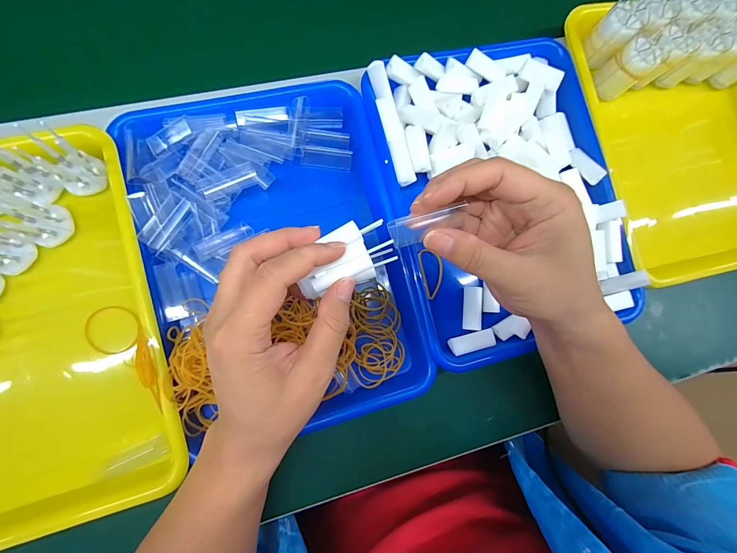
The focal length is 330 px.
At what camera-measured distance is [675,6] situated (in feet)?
1.149

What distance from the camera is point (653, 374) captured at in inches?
11.34

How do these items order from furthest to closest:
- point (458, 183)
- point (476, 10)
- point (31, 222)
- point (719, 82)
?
point (476, 10) → point (719, 82) → point (31, 222) → point (458, 183)

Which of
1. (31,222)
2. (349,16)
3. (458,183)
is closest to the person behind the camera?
(458,183)

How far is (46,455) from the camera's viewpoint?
35.9 cm

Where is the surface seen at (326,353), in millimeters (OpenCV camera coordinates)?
(-28, 51, 215)

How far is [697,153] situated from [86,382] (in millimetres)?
864

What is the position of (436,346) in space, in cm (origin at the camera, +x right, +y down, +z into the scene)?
(6.7, 6.9, 32.5)

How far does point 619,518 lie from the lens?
0.259m

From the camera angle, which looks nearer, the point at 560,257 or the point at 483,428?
the point at 560,257

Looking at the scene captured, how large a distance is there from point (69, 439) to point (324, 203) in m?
0.401

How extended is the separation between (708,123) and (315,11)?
1.276 metres

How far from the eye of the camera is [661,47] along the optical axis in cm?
34.1

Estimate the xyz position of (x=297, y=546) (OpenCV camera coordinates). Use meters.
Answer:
(-0.064, 0.246, 0.299)

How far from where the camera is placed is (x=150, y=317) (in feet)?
0.946

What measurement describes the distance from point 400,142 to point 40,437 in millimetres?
498

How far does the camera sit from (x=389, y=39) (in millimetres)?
1243

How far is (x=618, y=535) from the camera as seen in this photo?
251 mm

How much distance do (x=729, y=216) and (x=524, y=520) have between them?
0.490m

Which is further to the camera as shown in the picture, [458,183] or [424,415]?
[424,415]

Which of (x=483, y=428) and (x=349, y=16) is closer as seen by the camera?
(x=483, y=428)

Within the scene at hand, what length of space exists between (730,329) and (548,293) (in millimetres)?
393

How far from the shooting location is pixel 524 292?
21.6 cm
